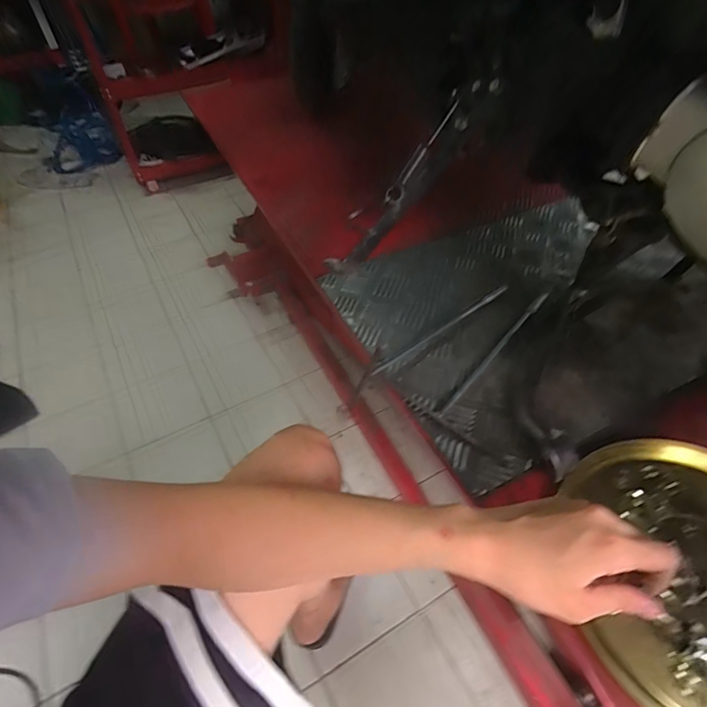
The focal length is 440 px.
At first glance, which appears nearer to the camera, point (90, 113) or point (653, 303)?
point (653, 303)

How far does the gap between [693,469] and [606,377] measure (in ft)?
0.436

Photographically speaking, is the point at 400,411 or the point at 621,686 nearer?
the point at 621,686

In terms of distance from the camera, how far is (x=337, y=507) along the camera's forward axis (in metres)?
0.338

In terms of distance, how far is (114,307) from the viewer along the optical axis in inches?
49.80

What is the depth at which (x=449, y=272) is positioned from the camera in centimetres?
66.2

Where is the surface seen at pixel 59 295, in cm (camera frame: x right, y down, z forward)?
(-86.7, -17.3, 129.6)

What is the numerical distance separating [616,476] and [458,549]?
0.789 feet

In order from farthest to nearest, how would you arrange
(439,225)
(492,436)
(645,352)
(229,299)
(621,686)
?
(229,299) → (439,225) → (645,352) → (492,436) → (621,686)

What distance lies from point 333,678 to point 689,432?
0.648m

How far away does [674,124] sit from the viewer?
0.310 metres

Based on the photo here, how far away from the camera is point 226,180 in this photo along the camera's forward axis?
1.542 m

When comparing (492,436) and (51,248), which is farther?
(51,248)

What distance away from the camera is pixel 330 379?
110.6cm

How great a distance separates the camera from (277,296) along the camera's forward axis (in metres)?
1.286

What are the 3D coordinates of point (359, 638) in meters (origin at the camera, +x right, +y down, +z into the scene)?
(0.010, 0.491, 0.757)

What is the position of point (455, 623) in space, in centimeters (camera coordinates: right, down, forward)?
(17.9, 47.4, 77.1)

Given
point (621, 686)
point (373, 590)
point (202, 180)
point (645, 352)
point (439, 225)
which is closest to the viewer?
point (621, 686)

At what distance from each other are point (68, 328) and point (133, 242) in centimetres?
33.9

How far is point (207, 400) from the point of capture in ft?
3.518

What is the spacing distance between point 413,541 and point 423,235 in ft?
1.580

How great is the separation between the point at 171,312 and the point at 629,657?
3.976 ft

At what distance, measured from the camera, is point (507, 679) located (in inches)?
28.22
